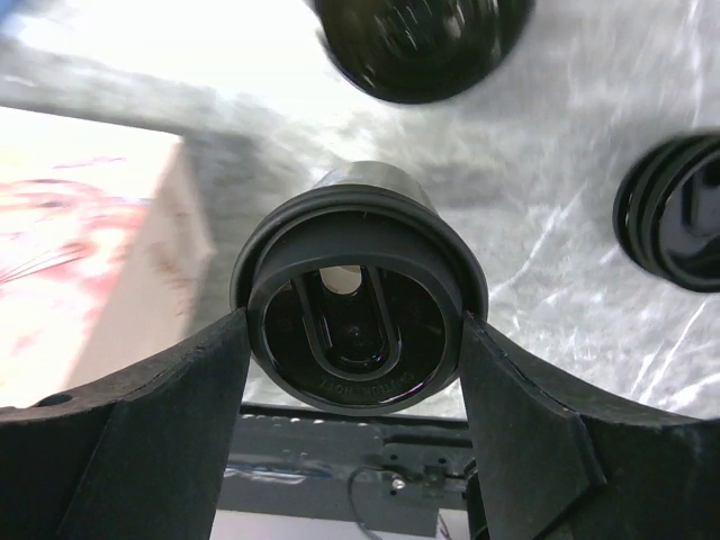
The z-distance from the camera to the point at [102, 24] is 11.0 inches.
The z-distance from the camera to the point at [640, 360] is 12.7 inches.
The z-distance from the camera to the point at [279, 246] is 5.4 inches.
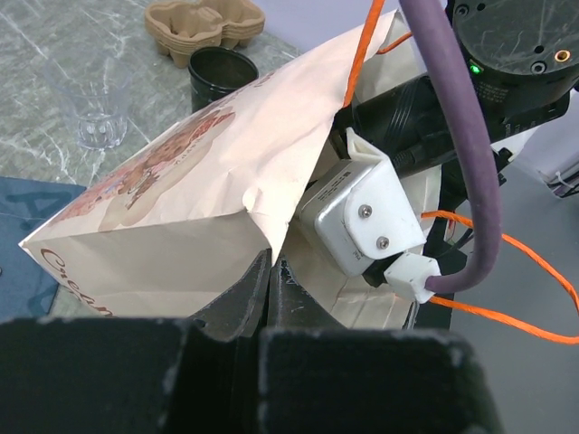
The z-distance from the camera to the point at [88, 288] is 9.5 inches.
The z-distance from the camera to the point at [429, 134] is 7.8 inches.
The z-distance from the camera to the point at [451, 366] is 1.2 inches.
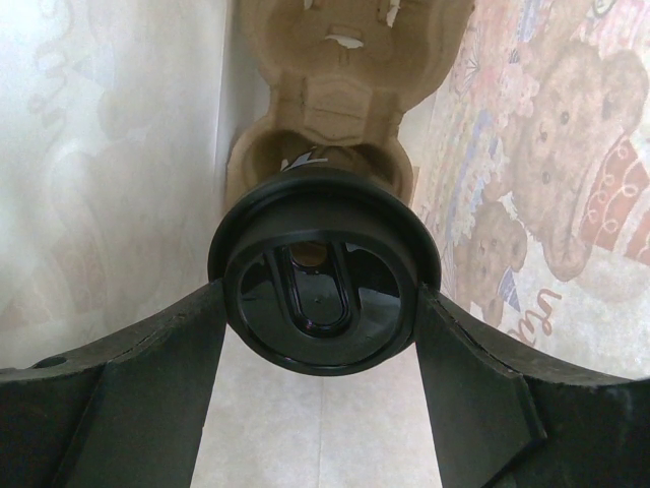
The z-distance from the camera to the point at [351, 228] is 5.1 inches.
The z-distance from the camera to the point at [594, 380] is 2.3 inches.
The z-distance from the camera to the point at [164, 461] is 3.7 inches.
